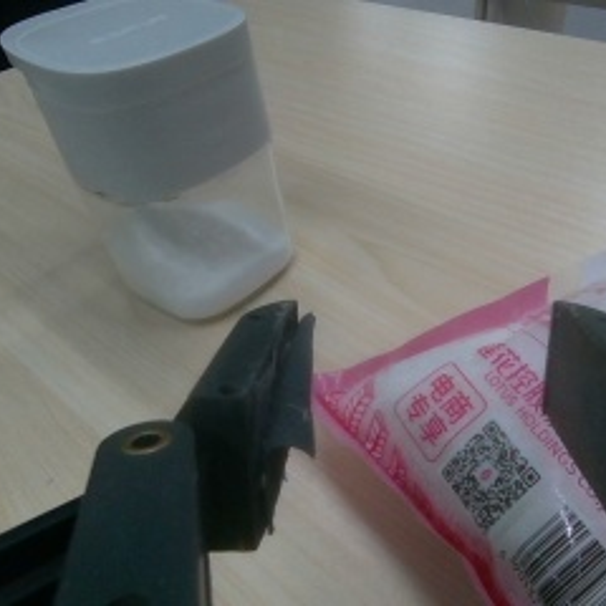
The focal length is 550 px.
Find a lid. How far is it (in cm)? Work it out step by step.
Pixel: (104, 54)
Opposite edges: (6, 53), (248, 53)
Apparent span = 248 - 6 = 242 px
Physical span ≈ 8.6 cm
Distance = focal length · physical span / apparent span = 550 · 8.6 / 242 = 19.5 cm
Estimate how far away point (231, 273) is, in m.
0.25
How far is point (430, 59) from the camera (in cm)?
46.7
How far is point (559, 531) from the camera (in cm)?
12.5
